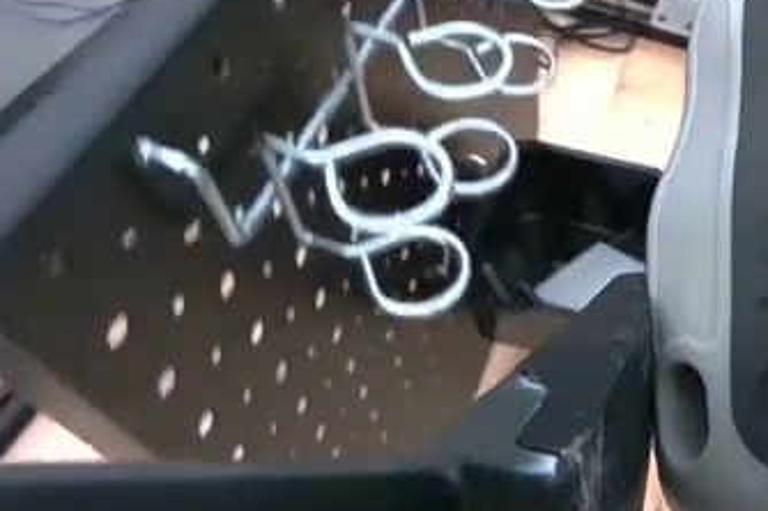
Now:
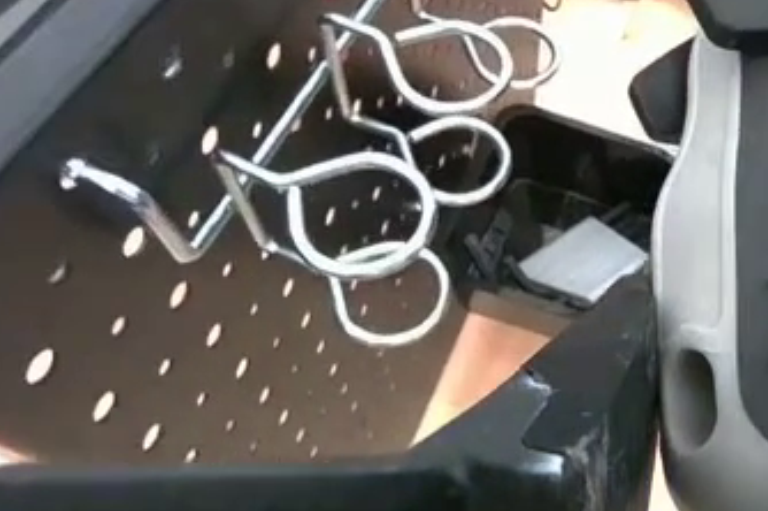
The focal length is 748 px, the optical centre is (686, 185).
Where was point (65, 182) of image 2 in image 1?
[137, 158]
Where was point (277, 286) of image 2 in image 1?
[310, 297]
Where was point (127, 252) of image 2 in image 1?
[187, 241]
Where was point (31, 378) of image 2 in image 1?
[111, 340]
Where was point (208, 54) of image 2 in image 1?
[248, 59]
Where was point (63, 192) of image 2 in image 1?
[134, 176]
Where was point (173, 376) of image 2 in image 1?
[224, 368]
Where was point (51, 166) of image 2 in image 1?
[125, 144]
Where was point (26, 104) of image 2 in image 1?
[106, 94]
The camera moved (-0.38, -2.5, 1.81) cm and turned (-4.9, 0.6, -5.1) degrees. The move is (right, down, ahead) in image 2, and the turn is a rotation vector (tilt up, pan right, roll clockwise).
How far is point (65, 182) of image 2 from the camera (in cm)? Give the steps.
Same point in image 1: (137, 158)
Lens distortion: too large to triangulate
Depth by eye ≈ 11.9 cm
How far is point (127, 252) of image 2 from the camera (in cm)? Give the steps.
Same point in image 1: (187, 241)
Lens distortion: too large to triangulate
Depth by eye ≈ 14.0 cm
